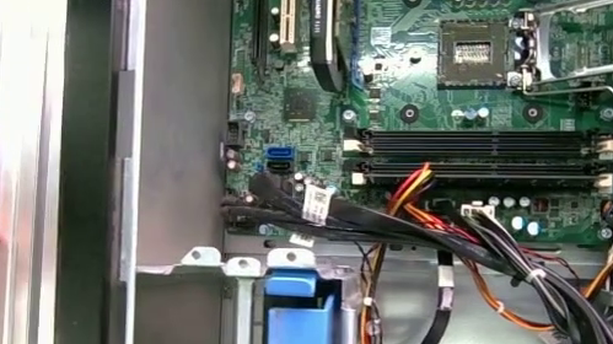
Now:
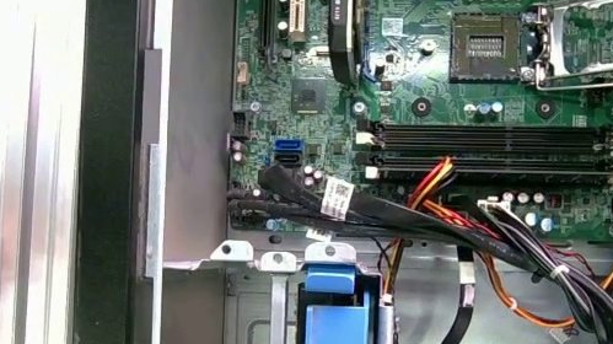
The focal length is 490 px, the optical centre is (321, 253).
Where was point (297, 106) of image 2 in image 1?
[289, 114]
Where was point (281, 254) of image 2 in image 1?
[246, 260]
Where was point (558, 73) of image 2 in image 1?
[545, 77]
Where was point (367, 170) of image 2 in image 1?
[354, 176]
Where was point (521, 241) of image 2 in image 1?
[498, 245]
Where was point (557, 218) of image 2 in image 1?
[544, 221]
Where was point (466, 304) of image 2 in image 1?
[443, 307]
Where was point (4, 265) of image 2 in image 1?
[19, 268]
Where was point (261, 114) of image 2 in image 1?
[255, 123]
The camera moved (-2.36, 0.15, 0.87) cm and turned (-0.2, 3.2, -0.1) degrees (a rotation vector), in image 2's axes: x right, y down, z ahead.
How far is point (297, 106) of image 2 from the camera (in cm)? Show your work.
Same point in image 1: (289, 114)
Lens distortion: small
Without the rotation = (289, 114) rotated by (0.2, -3.2, 0.1) degrees = (262, 111)
Parallax in x = 262 − 297 = -35 px
Pixels from centre = 262 − 321 = -59 px
Depth = (focal length × move right − pixels from centre × move ahead) / parallax = (490 × (-2.36) − (-59) × 0.87) / (-35) = (-1156.4 − (-51.33)) / (-35) = -1105.07 / (-35) = 31.6 cm
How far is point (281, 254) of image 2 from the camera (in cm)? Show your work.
Same point in image 1: (246, 260)
Lens distortion: small
Without the rotation = (246, 260) rotated by (0.2, -3.2, 0.1) degrees = (218, 258)
Parallax in x = 218 − 281 = -63 px
Pixels from centre = 218 − 321 = -103 px
Depth = (focal length × move right − pixels from centre × move ahead) / parallax = (490 × (-2.36) − (-103) × 0.87) / (-63) = (-1156.4 − (-89.61)) / (-63) = -1066.79 / (-63) = 16.9 cm
